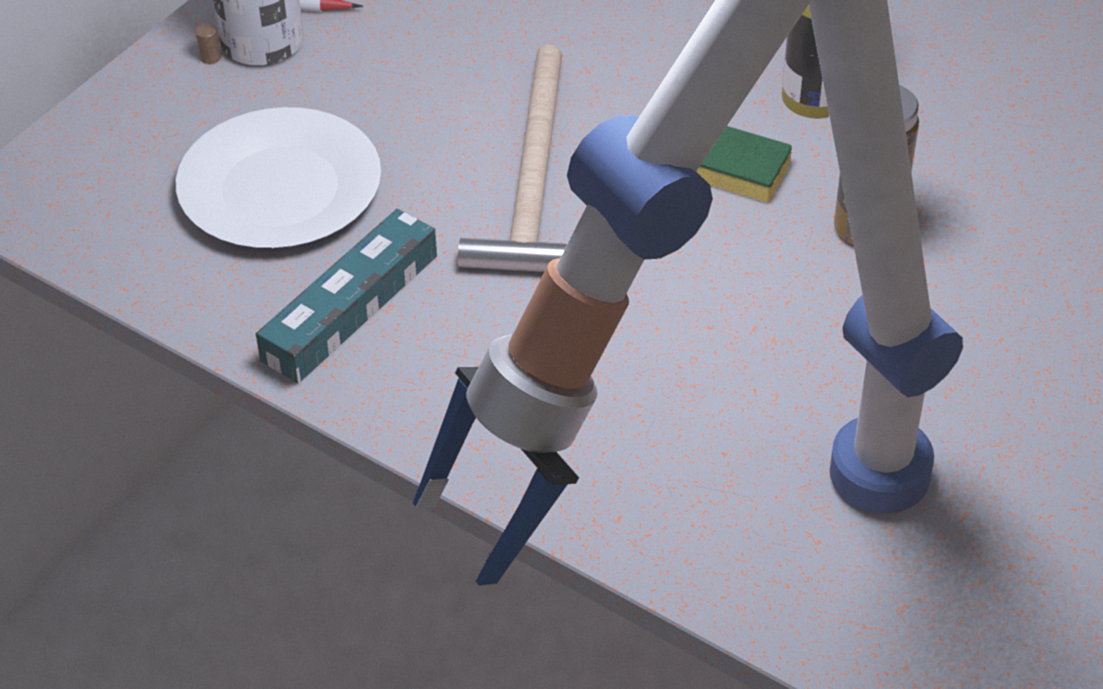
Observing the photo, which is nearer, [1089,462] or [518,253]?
[1089,462]

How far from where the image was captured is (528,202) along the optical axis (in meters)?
1.892

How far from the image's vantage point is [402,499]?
9.055 ft

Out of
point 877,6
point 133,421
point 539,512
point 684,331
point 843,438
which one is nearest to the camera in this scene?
point 877,6

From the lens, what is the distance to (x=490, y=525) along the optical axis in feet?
5.521

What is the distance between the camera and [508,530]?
1358mm

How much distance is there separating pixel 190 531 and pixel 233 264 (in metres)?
0.922

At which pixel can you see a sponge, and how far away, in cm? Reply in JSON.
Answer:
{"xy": [746, 164], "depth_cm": 192.3}

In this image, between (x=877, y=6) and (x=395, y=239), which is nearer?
(x=877, y=6)

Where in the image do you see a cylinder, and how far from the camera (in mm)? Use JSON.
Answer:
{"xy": [208, 43], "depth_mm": 2045}

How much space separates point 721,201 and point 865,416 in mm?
357

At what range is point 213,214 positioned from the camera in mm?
1906

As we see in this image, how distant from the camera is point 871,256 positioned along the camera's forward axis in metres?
1.465

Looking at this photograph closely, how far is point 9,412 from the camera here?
2.470m

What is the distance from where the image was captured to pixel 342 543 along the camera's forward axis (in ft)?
8.900

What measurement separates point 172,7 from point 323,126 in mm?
511

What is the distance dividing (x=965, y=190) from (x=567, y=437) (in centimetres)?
72.7

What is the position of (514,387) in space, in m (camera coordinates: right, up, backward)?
(-0.023, -0.027, -1.316)

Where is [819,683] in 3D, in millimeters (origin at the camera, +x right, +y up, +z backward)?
(200, -253, -1577)
